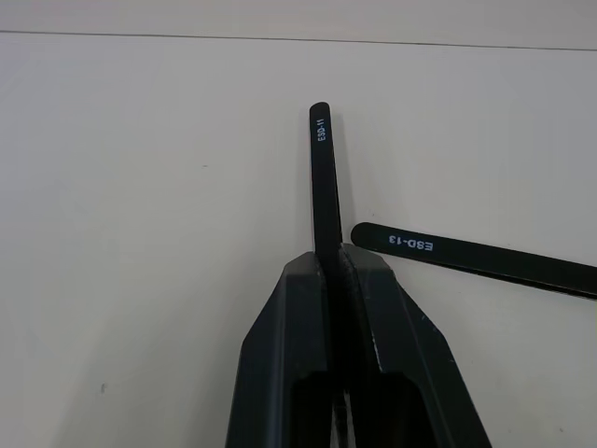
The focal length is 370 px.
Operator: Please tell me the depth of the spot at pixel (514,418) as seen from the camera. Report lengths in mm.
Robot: About 73 mm from the camera.
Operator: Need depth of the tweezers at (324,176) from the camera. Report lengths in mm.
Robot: The camera is 111 mm from the tweezers at (324,176).
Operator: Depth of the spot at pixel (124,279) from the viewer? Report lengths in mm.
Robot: 93 mm, roughly.
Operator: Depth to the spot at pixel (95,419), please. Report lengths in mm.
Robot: Roughly 74 mm.
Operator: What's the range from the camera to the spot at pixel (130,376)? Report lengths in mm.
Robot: I'd estimate 79 mm.
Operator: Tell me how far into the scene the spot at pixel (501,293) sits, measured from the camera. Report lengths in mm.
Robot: Close to 90 mm.
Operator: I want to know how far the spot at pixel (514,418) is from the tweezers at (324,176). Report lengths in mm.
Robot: Around 74 mm, point to point.
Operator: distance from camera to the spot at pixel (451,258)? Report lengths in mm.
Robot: That's 96 mm.
